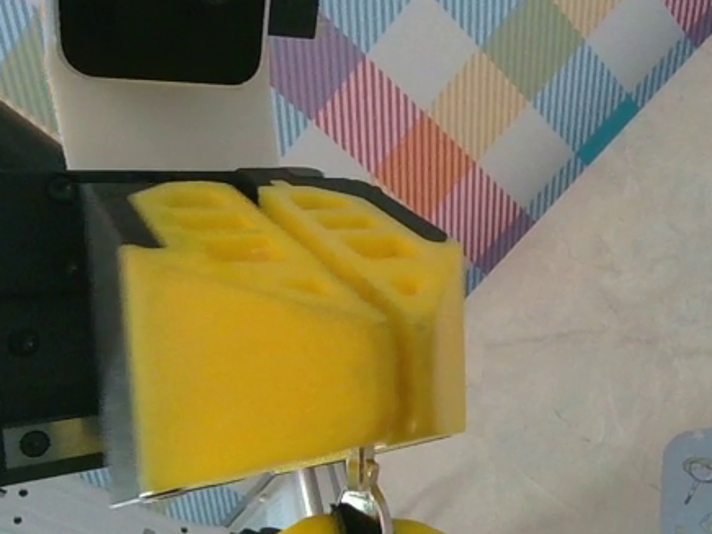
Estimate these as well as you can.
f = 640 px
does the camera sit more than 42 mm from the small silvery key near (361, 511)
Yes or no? Yes
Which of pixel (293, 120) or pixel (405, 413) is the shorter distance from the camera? Pixel (405, 413)
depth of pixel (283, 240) 94 mm
